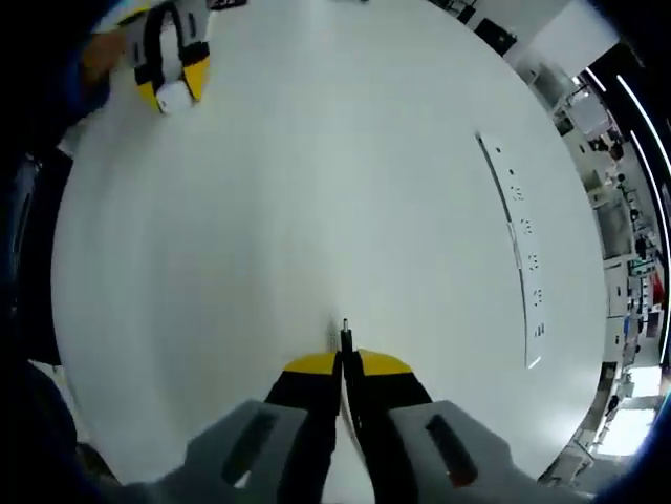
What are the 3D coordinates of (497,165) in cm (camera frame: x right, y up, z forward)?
(19.0, 11.2, 21.2)

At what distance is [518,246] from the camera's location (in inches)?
7.66

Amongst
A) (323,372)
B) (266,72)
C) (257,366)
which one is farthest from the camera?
(266,72)

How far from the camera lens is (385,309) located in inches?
5.87

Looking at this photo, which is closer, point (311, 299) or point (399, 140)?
point (311, 299)

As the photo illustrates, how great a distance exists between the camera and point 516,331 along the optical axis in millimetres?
175

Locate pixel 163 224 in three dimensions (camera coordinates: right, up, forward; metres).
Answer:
(-0.138, 0.023, 0.124)

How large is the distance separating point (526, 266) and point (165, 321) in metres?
0.348

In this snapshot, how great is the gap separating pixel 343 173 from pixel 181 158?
14.1 cm

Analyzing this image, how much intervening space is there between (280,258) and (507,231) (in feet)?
0.757

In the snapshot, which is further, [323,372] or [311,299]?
[311,299]

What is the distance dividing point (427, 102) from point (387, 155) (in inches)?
4.91

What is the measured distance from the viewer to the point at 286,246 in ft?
0.469

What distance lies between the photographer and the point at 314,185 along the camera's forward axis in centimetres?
15.6

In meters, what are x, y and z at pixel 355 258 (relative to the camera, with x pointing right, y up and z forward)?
(0.007, -0.002, 0.152)

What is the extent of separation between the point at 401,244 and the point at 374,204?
36mm

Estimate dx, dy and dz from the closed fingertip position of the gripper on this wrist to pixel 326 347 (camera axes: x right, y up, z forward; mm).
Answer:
(-23, -4, 8)

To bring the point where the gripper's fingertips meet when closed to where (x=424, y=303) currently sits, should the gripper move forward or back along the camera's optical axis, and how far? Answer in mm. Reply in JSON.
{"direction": "forward", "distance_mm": 28}

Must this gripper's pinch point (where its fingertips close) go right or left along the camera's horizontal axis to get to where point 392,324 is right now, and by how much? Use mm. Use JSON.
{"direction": "right", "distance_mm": 22}

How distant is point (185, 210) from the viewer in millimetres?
131

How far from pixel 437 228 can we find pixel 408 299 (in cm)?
6.5

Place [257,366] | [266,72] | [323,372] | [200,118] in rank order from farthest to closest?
[266,72], [200,118], [257,366], [323,372]

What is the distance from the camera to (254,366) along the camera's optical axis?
122 millimetres

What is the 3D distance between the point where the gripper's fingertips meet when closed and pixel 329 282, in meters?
0.046

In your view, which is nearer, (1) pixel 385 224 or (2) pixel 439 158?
(1) pixel 385 224

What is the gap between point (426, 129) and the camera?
0.196 meters

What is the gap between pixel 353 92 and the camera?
0.614 ft
